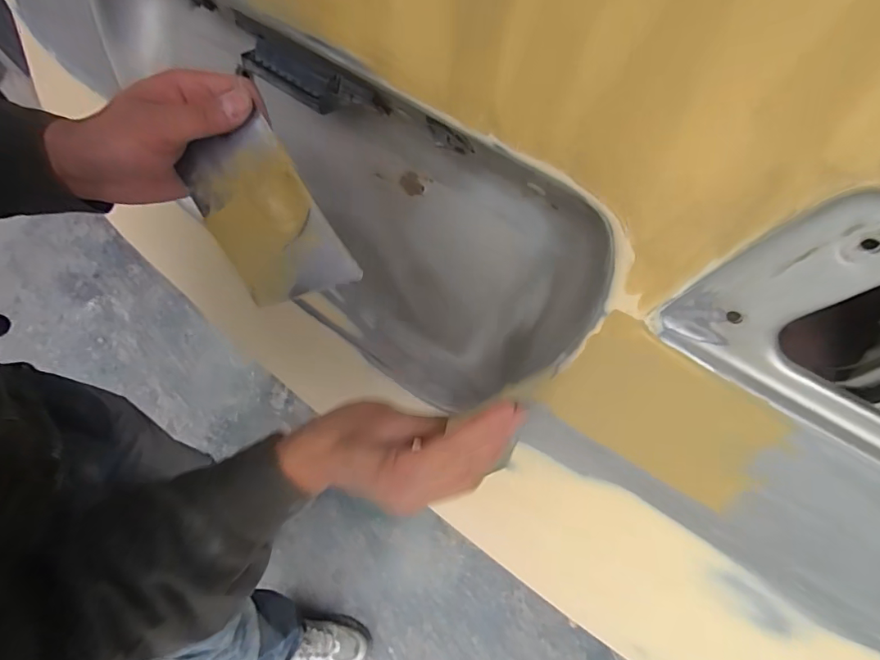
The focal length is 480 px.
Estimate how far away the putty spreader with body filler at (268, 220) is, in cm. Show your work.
Endpoints: (214, 136), (311, 291)
Real size ≈ 11.5 cm
Size in the image = √((311 − 214)² + (291 − 136)²) = 183 px
Distance from the camera = focal length × real size ÷ size in the image = 480 × 11.5 ÷ 183 = 30.2 cm
